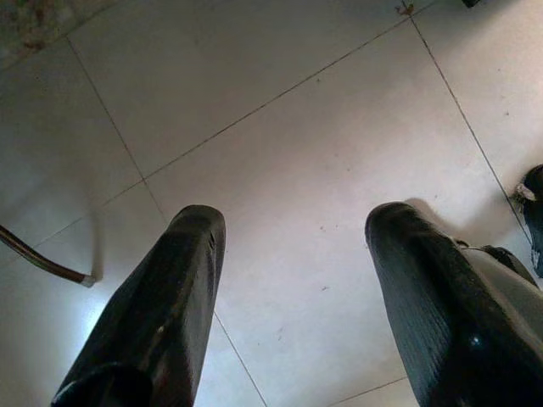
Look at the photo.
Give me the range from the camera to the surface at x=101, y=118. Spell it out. sixty-nine centimetres
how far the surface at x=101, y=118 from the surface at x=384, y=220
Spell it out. seventy-two centimetres
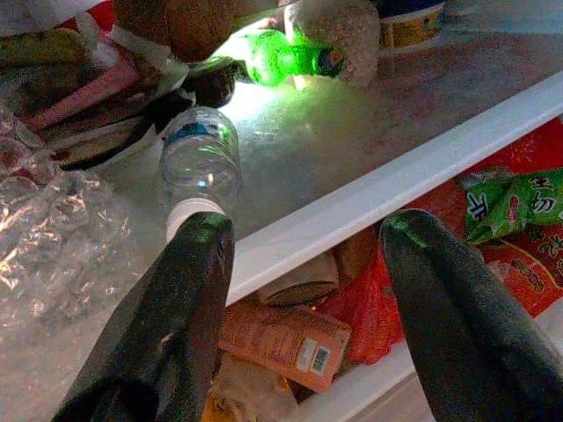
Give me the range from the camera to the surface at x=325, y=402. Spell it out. thirty-four centimetres
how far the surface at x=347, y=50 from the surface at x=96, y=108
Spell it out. twenty-six centimetres
